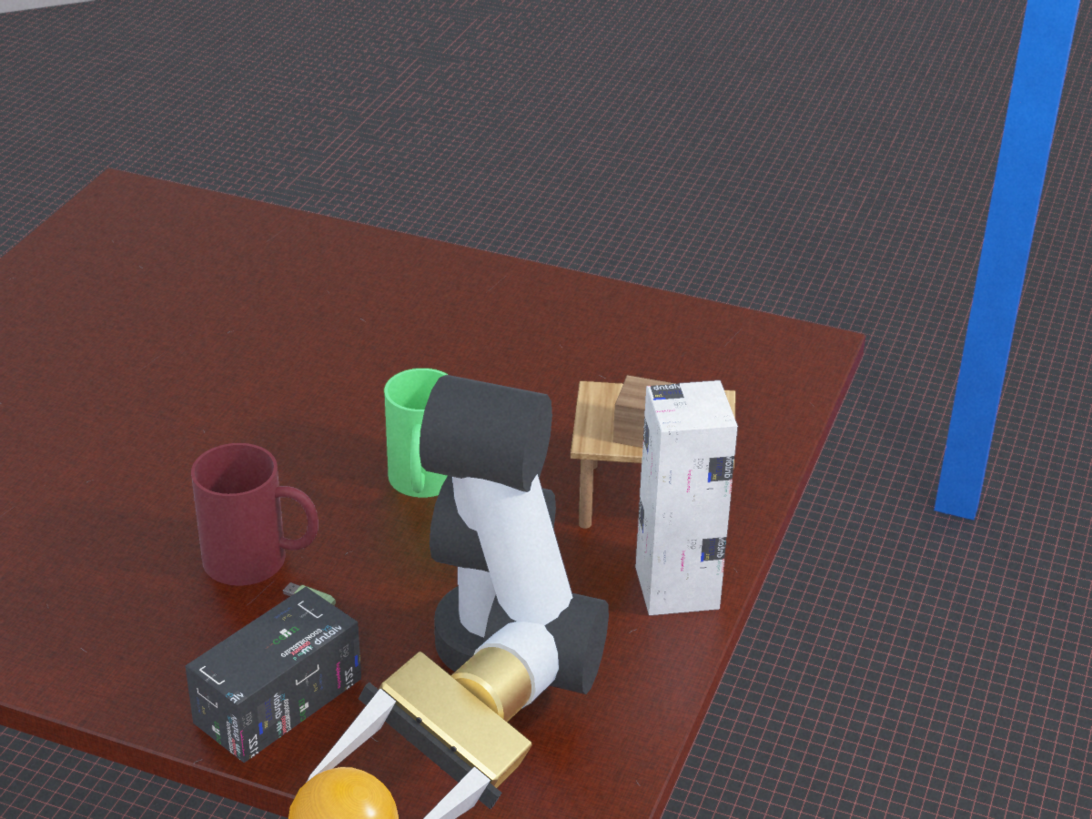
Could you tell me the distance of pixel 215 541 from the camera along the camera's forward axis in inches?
64.89

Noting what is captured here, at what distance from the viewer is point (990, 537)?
2895mm

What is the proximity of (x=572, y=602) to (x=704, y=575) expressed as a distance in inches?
6.96

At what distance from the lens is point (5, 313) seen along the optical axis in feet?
6.635

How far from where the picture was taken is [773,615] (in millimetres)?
2743

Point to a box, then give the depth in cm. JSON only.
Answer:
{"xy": [274, 673], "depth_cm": 148.9}

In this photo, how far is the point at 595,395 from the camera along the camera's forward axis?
1.758 m

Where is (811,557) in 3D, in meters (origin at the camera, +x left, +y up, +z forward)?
(-0.410, -0.229, 2.850)

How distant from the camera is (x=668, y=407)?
1553 mm

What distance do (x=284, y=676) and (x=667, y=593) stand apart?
35.4 centimetres

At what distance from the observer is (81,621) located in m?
1.633

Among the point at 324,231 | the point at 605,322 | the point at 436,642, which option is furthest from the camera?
the point at 324,231

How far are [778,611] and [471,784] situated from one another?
145.5cm

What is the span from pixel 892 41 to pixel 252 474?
300.2 centimetres

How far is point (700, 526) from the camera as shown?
5.233 ft

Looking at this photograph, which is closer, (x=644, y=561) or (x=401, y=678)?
(x=401, y=678)

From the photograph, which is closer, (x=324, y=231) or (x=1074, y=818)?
(x=324, y=231)

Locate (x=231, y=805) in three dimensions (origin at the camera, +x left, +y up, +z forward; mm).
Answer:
(415, -523, 2432)
